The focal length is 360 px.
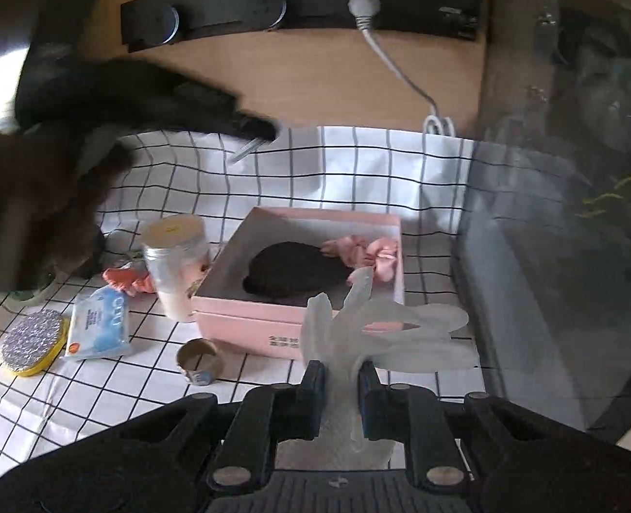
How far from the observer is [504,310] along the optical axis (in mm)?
289

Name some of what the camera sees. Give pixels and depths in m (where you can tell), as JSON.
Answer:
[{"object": "small tape roll", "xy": [200, 362], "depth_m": 0.335}, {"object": "pink scrunchie", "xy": [373, 255], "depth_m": 0.423}, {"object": "cloth", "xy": [382, 175], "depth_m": 0.461}, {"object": "black-framed glass panel", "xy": [576, 272]}, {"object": "blue-white wipes pack", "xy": [98, 328], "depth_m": 0.361}, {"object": "open pink box", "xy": [284, 322], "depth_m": 0.317}]

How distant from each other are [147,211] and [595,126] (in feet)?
1.78

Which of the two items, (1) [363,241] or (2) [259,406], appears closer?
(2) [259,406]

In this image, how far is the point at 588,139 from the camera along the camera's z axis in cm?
16.8

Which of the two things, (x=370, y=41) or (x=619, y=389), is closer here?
(x=619, y=389)

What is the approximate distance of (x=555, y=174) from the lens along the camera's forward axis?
0.21 metres

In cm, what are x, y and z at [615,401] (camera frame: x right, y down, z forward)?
(15.4, 7.2, 12.6)

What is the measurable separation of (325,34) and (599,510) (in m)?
0.48

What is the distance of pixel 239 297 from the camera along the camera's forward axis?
39.8 cm

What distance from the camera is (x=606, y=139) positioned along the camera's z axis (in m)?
0.15

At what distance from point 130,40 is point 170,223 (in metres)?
0.32

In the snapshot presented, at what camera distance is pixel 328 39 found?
0.39 meters

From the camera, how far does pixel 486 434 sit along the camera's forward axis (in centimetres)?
6.3

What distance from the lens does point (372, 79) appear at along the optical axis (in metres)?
0.41

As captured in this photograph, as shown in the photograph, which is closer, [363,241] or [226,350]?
[226,350]

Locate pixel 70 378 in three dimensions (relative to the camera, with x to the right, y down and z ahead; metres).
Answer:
(-0.271, 0.125, 0.310)

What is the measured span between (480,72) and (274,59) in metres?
0.26
